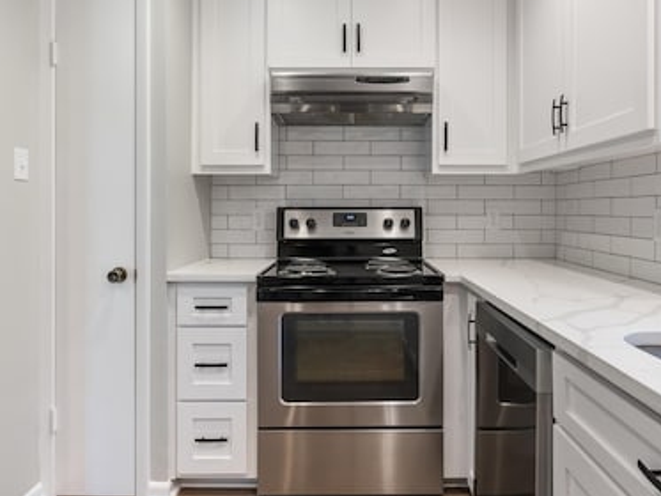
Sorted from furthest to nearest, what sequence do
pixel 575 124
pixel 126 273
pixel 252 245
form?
pixel 252 245 → pixel 126 273 → pixel 575 124

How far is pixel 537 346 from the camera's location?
4.25ft

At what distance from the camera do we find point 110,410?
2.25 metres

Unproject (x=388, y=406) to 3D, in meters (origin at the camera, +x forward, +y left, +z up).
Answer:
(2.21, -0.24, -0.64)

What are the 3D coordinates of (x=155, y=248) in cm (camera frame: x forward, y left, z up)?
(220, 70, 0)

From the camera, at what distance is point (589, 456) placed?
108cm

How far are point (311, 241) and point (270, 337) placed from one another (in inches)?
27.1

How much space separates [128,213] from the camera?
2193 mm

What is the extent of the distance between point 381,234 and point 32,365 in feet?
5.30

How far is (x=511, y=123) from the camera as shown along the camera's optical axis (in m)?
2.47

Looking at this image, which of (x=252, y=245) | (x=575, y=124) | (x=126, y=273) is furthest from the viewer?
(x=252, y=245)

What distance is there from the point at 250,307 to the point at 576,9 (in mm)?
1654

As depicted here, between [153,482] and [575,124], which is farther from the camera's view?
[153,482]

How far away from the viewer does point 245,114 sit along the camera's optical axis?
249cm

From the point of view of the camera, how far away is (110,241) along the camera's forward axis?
2.21 metres

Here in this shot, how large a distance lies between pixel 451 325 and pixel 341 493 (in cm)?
81

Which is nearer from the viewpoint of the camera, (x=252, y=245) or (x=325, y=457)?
(x=325, y=457)

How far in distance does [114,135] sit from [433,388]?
165 centimetres

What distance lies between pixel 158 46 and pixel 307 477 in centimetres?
185

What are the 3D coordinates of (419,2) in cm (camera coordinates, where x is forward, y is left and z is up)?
(243, -42, 116)

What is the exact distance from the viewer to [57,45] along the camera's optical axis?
215cm

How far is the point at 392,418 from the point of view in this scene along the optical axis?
2.22 m

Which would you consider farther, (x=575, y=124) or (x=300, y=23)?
(x=300, y=23)
